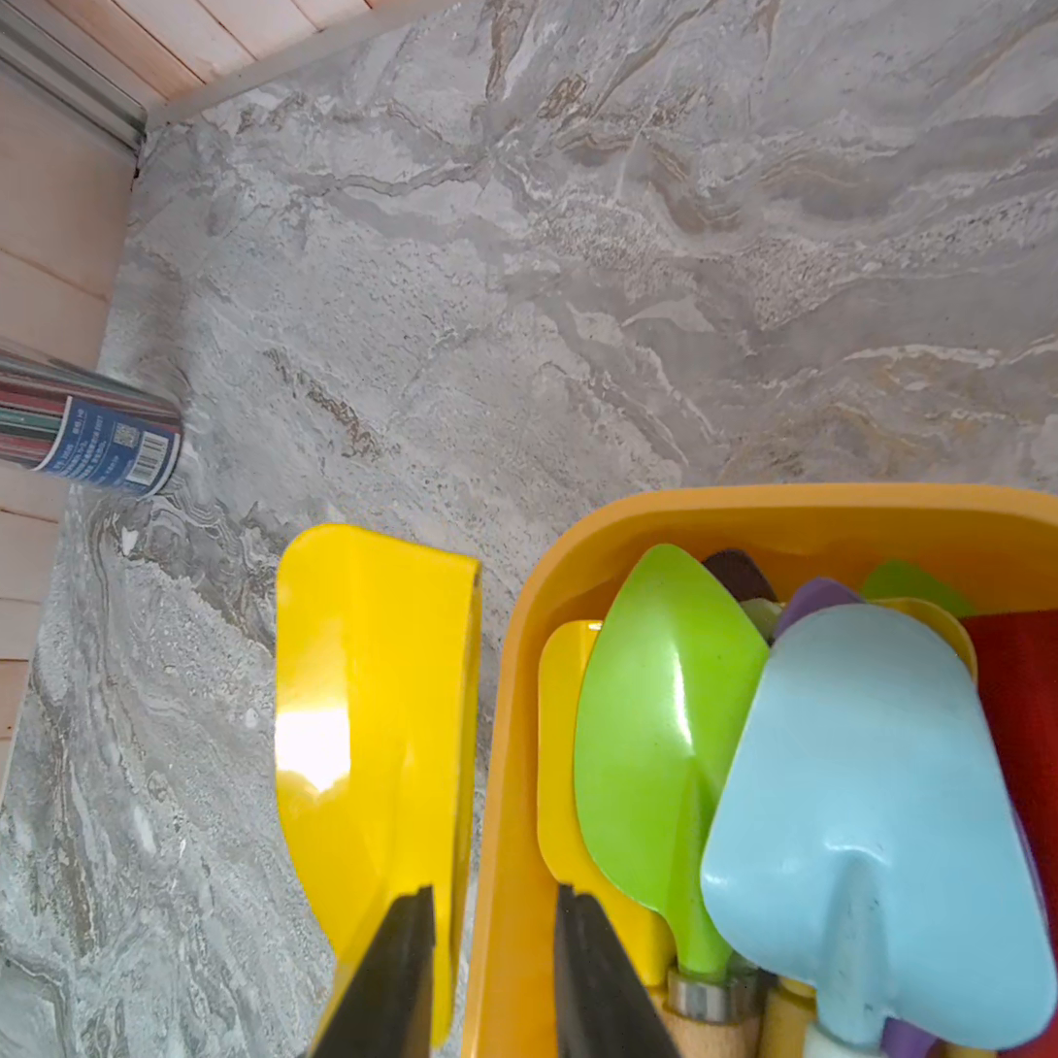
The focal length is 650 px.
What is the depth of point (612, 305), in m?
0.274
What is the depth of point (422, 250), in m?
0.337
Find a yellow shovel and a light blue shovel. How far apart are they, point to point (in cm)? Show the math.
Yellow shovel: at (378, 599), depth ≈ 12.8 cm
Light blue shovel: at (870, 882), depth ≈ 16.0 cm
Offset across the image ≈ 13.3 cm
Depth offset = 16.0 − 12.8 = 3.2 cm
Straight-line distance = √(offset across the image² + depth offset²) = √(13.3² + 3.2²) = 13.7 cm
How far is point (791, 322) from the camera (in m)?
0.234
